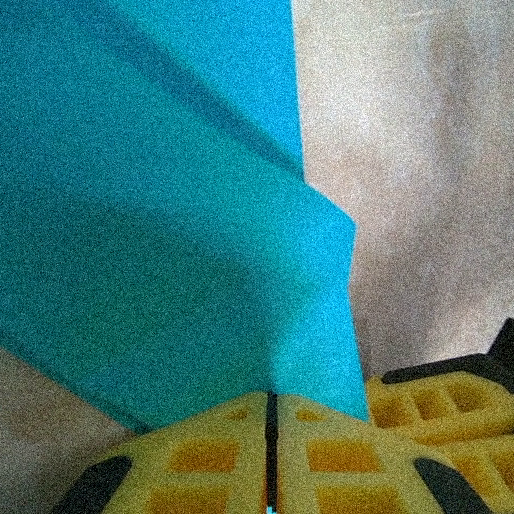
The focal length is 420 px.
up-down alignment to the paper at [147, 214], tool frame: Up 50mm
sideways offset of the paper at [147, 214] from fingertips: Left 19mm
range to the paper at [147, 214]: 63mm
